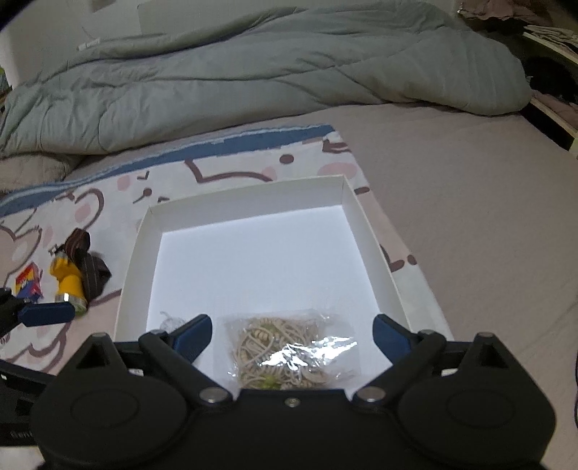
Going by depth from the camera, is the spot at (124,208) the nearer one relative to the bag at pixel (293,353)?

No

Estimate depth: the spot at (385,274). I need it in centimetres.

Approximately 24.9 centimetres

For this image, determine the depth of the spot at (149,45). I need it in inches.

Approximately 22.3 inches

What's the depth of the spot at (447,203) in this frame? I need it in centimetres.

Approximately 38.5 centimetres

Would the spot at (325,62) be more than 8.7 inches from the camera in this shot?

Yes

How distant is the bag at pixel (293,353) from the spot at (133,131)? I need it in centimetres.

Approximately 60.8 centimetres

